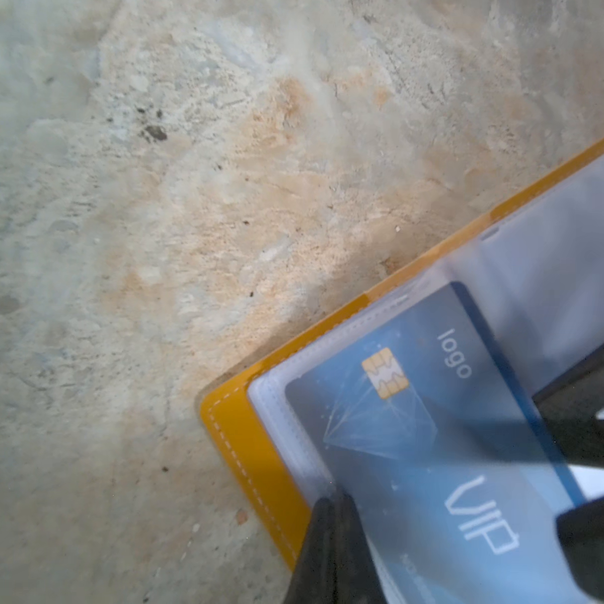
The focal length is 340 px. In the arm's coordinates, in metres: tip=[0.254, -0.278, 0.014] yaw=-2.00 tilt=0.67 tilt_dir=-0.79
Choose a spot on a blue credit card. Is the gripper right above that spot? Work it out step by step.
Blue credit card: at (398, 405)
Spot straight below the gripper: (321, 504)
Error right in the picture ~ 0.019 m
Error up in the picture ~ 0.028 m
Picture right, in the arm's axes = (cos(yaw), sin(yaw)) = (cos(-2.00), sin(-2.00)) = (-0.416, -0.909)
Picture up, in the arm's axes = (-sin(yaw), cos(yaw)) = (0.909, -0.416)
Move = error right * picture right + error up * picture up = 0.019 * (-0.416, -0.909) + 0.028 * (0.909, -0.416) = (0.018, -0.029) m
New position = tip + move = (0.254, -0.278) + (0.018, -0.029) = (0.272, -0.307) m
Distance to move = sqrt(0.018**2 + (-0.029)**2) = 0.034 m
Lined up (within 0.02 m)? 0.034 >= 0.02, so no
